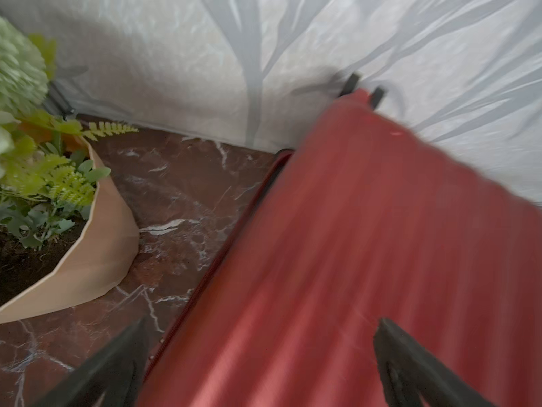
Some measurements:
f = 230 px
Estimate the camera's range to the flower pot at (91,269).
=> Roughly 23.3 cm.
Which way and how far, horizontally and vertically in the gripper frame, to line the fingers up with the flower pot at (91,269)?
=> Shift 17.3 cm to the left and 7.4 cm down.
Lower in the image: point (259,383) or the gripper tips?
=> In the image, point (259,383) appears lower than the gripper tips.
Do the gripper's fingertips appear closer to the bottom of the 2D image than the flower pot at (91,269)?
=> Yes.
